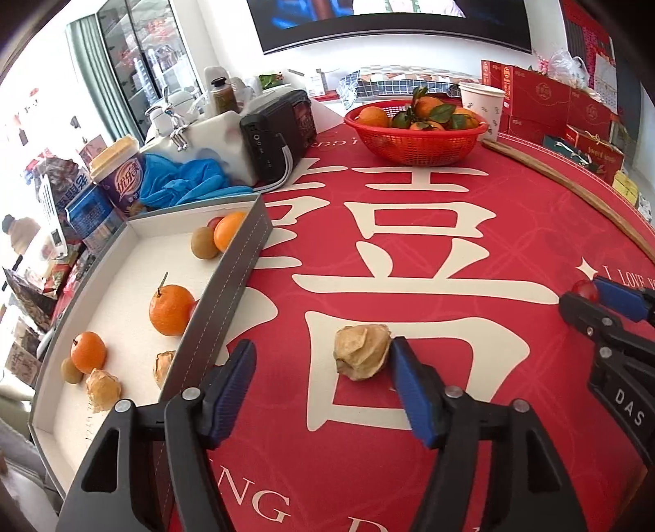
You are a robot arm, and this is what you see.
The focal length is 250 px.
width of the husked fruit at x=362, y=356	2.5 centimeters.
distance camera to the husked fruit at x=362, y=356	10.2 centimeters.
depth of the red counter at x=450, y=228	17.3 centimeters.
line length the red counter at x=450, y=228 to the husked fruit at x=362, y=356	12.9 centimeters.
